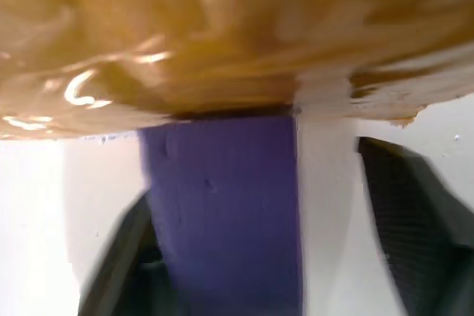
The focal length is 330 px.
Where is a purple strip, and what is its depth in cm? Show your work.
Position in the image: (224, 208)
Edges: (153, 222), (297, 215)
Size in pixels = sqrt((297 - 153)^2 + (222 - 215)^2) = 144 px
Actual size ≈ 2.8 cm
Distance from the camera = focal length * actual size / size in pixels = 330 * 2.8 / 144 = 6.4 cm
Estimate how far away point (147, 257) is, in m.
0.064
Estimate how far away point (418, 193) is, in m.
0.072
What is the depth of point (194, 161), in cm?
6.2
